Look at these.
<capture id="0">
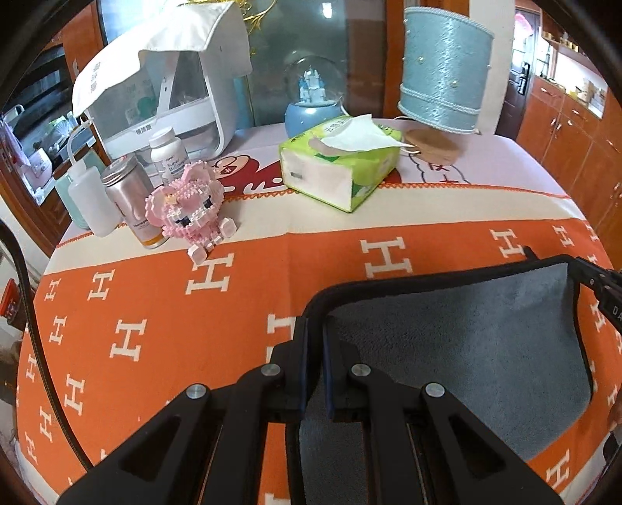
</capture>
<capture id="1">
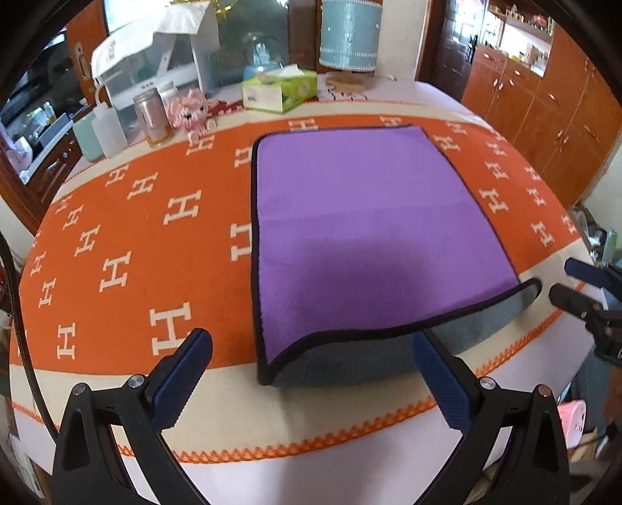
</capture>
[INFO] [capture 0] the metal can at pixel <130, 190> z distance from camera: 19cm
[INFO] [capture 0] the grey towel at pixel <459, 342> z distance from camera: 16cm
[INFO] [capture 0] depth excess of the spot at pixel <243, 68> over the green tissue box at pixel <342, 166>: 12cm
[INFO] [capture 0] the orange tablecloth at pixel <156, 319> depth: 19cm
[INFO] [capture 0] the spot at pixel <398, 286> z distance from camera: 19cm
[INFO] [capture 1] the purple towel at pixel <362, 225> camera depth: 23cm
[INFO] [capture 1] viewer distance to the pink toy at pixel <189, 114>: 30cm
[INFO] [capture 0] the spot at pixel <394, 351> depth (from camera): 16cm
